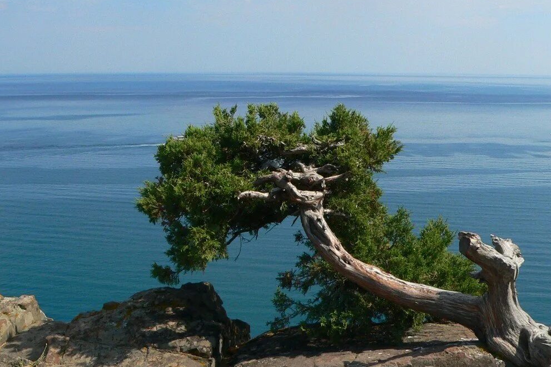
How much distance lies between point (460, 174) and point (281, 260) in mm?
26166

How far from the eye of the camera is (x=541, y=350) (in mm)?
13220

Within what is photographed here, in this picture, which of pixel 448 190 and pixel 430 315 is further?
pixel 448 190

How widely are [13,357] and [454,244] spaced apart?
72.1 ft

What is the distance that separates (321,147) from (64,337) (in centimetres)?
871

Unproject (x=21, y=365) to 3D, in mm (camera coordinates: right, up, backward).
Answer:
(-6240, -4472, -15198)

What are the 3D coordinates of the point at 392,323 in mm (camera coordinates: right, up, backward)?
(3057, -3677, -16335)

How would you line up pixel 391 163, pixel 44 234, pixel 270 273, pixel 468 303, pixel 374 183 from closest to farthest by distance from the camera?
pixel 468 303 < pixel 374 183 < pixel 270 273 < pixel 44 234 < pixel 391 163

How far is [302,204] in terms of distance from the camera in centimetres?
1657

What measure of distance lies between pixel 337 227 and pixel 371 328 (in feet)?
9.82

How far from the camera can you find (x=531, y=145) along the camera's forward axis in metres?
71.8

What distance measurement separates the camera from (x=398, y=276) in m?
16.9

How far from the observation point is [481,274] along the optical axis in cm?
1514

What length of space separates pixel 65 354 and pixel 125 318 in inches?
71.1

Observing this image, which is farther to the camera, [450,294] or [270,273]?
[270,273]

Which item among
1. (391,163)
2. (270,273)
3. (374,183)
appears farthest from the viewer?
(391,163)

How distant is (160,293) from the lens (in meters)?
17.9

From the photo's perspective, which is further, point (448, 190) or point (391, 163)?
point (391, 163)

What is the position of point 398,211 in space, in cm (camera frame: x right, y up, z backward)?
(374, -85, -1888)

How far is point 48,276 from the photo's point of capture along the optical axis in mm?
29776

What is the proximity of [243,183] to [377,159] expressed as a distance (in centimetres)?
412

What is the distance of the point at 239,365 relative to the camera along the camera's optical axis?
1591 centimetres

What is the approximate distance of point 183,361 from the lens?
610 inches
